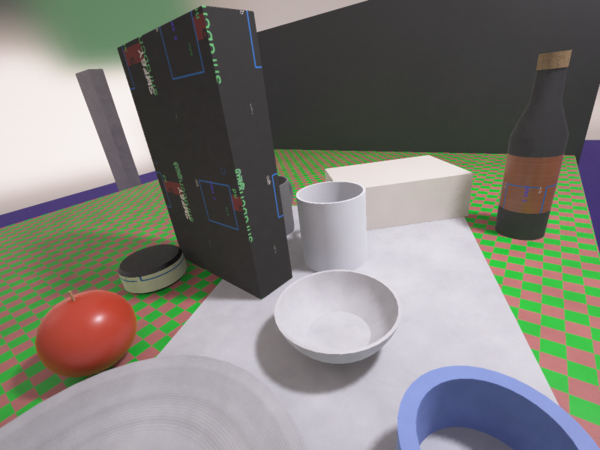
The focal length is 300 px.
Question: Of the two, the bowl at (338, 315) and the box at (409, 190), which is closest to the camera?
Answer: The bowl.

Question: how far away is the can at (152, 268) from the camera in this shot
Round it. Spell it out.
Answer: Fifteen inches.

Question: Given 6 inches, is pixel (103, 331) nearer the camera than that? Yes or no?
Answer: No.

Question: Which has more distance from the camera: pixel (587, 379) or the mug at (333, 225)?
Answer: The mug at (333, 225).

